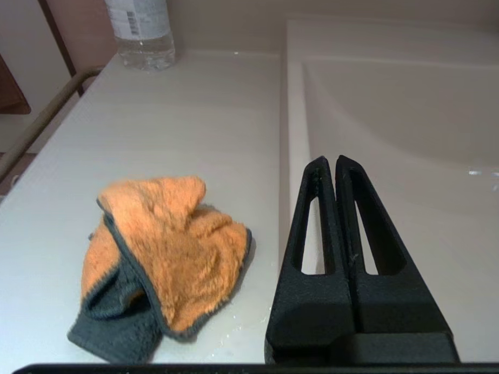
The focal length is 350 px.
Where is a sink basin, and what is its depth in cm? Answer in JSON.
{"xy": [440, 146], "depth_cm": 40.0}
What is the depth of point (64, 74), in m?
0.553
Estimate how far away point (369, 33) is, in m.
0.415
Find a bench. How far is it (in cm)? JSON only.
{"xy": [171, 120], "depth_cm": 37.4}
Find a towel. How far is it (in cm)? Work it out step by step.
Location: (162, 255)
Endpoints: (86, 254), (236, 287)
Span in pixels = √((236 - 86)² + (287 - 254)²) = 154 px
Physical span ≈ 8.9 cm
Distance = focal length · physical span / span in pixels = 350 · 8.9 / 154 = 20.2 cm
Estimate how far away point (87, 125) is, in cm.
35.7
